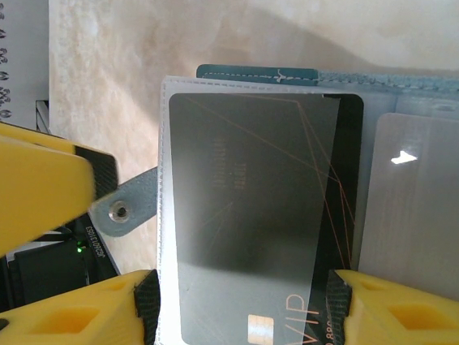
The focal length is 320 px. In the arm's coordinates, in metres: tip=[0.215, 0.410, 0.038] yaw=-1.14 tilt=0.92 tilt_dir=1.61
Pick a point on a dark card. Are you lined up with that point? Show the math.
Dark card: pixel (250, 226)
Going straight down, the gripper lands at: (261, 278)
Error right in the picture ≈ -0.004 m
Error up in the picture ≈ 0.016 m
Picture right, in the arm's axes = (cos(yaw), sin(yaw)) = (cos(-1.14), sin(-1.14)) = (0.418, -0.909)
Picture up, in the arm's axes = (-sin(yaw), cos(yaw)) = (0.909, 0.418)
Move = error right * picture right + error up * picture up = -0.004 * (0.418, -0.909) + 0.016 * (0.909, 0.418) = (0.013, 0.010) m
Goal = tip + move = (0.215, 0.410) + (0.013, 0.010) = (0.228, 0.420) m
Distance to move = sqrt(0.013^2 + 0.010^2) = 0.016 m
Lined up (within 0.02 m)? 0.016 < 0.02, so yes
